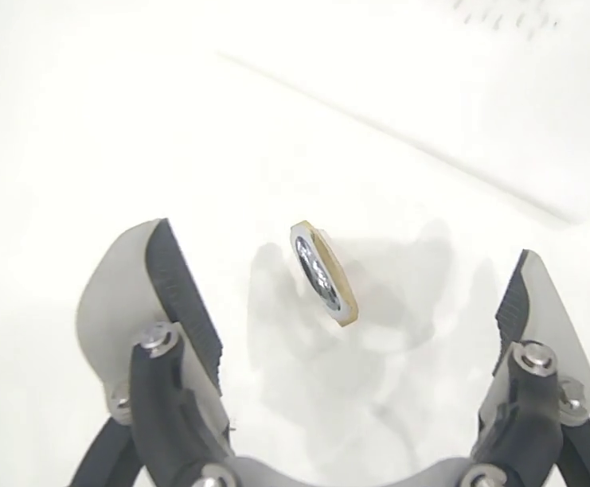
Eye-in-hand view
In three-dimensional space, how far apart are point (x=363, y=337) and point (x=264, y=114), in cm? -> approx 11.8 cm
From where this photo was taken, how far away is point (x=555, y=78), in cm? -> Maybe 16.6 cm.
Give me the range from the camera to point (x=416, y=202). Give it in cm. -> 17.6 cm or so.
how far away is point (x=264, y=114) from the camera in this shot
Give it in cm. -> 19.1 cm, roughly.
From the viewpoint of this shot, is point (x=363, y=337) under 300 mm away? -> Yes
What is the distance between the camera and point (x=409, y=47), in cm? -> 17.9 cm from the camera.
